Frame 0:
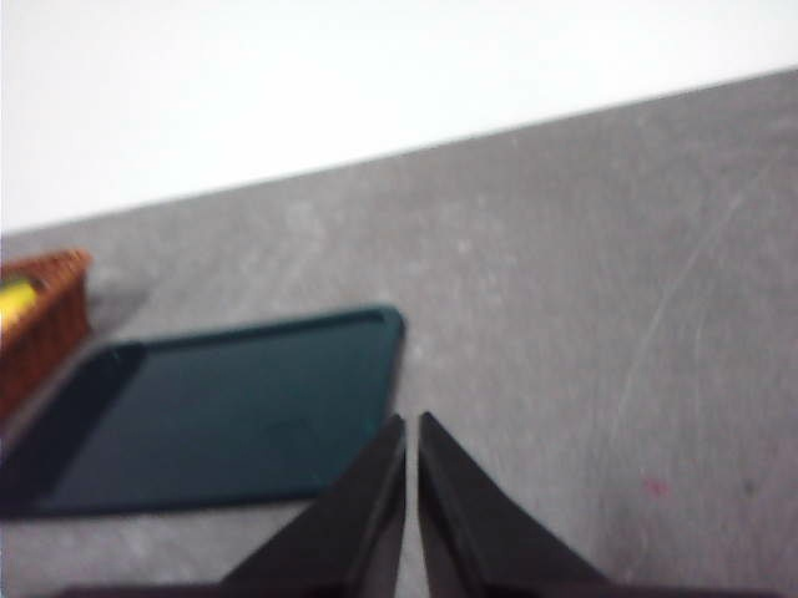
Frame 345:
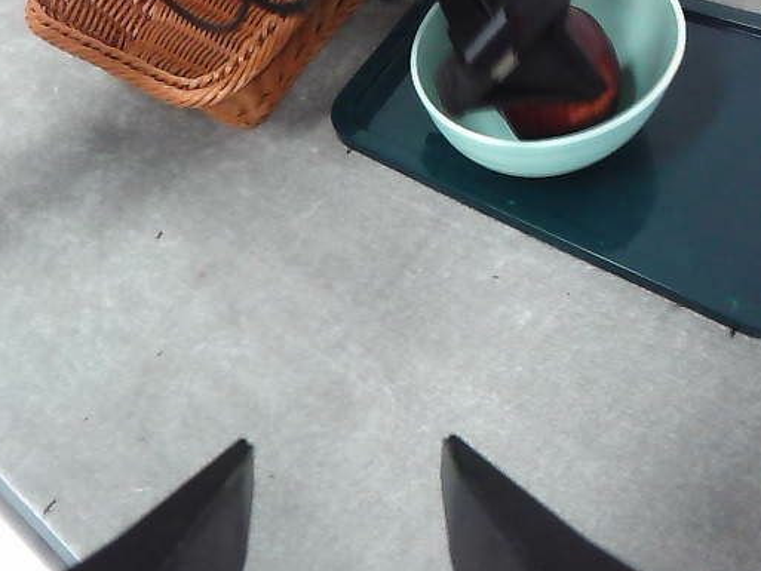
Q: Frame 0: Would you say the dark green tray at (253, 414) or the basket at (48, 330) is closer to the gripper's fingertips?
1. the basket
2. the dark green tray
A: 2.
